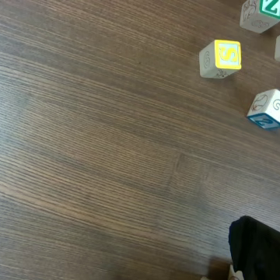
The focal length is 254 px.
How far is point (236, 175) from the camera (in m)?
0.279
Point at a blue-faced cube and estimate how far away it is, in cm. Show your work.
Position in the image: (271, 110)
Opposite edges: (263, 127), (279, 91)
Size in pixels = sqrt((279 - 263)^2 + (127 - 91)^2) = 39 px
Physical size ≈ 4.2 cm
Depth = focal length * physical size / size in pixels = 254 * 4.2 / 39 = 27.4 cm
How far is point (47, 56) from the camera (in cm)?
25.1
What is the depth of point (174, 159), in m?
0.267
